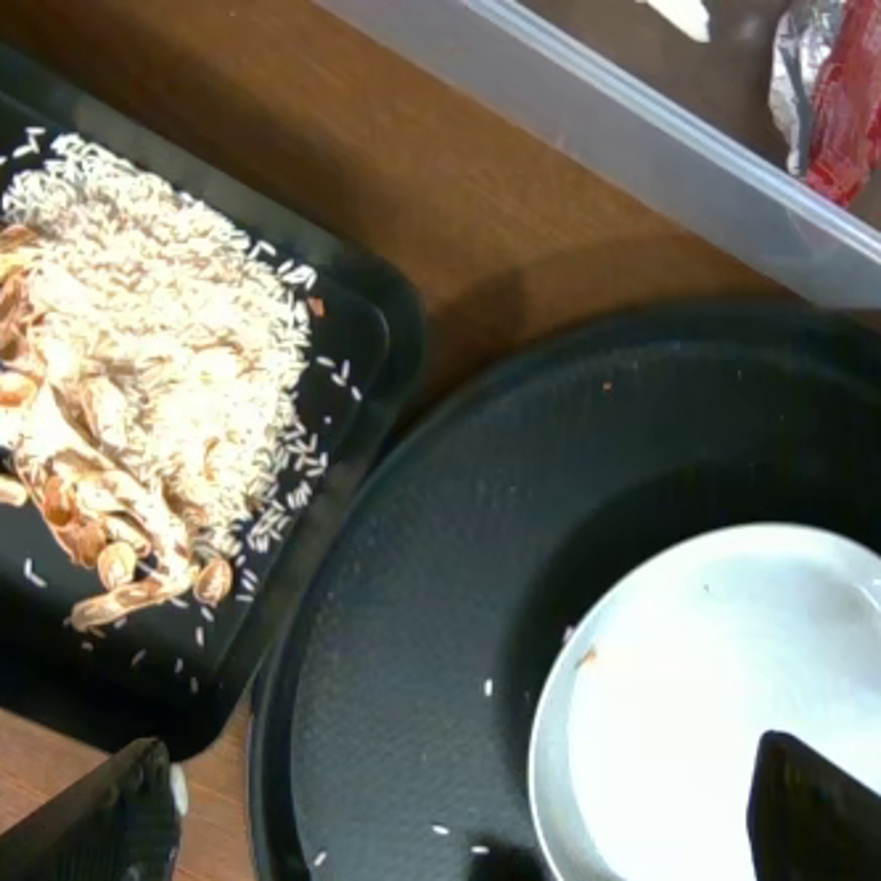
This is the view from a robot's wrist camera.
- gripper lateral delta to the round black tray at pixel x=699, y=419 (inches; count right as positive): +4
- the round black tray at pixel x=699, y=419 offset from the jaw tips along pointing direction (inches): 10
